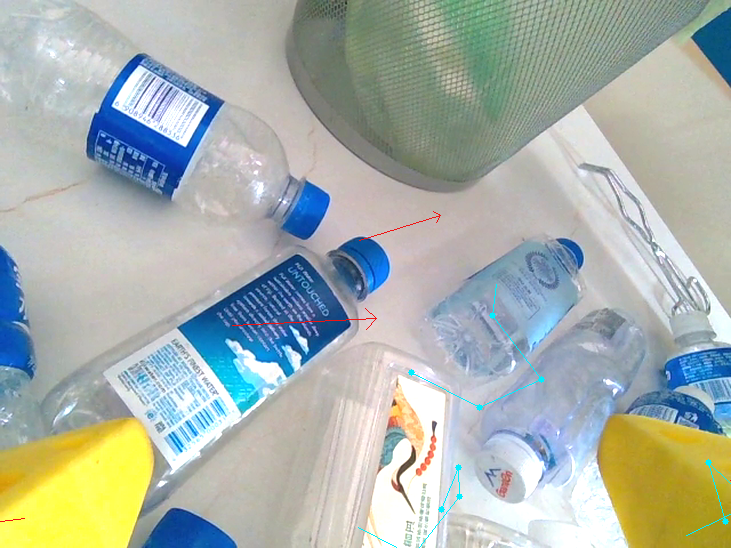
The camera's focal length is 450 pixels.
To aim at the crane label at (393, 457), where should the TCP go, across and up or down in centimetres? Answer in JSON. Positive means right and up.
{"right_cm": 0.9, "up_cm": -6.7}
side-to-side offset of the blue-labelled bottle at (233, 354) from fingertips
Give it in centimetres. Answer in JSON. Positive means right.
{"right_cm": -5.1}
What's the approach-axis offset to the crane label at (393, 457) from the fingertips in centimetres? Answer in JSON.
{"estimate_cm": 5.6}
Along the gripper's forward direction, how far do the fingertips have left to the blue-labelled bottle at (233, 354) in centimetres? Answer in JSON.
{"estimate_cm": 6.8}
